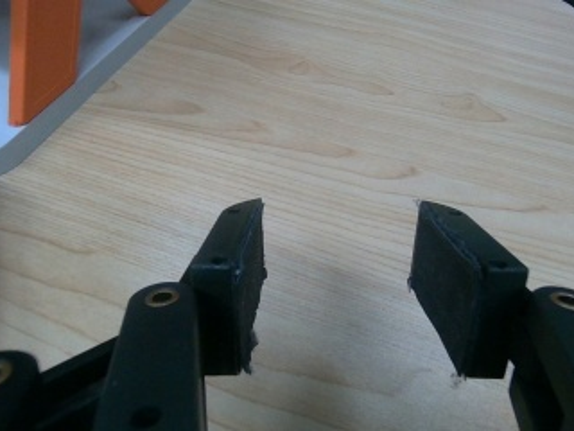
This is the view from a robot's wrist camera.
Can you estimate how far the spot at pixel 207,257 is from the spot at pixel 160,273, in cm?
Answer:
9 cm
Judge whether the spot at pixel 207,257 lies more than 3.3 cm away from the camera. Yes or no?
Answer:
Yes
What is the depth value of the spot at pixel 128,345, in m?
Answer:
0.06 m
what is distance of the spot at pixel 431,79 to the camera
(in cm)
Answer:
24 cm
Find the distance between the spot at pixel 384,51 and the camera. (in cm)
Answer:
25 cm
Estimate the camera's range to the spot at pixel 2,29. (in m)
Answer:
0.22 m
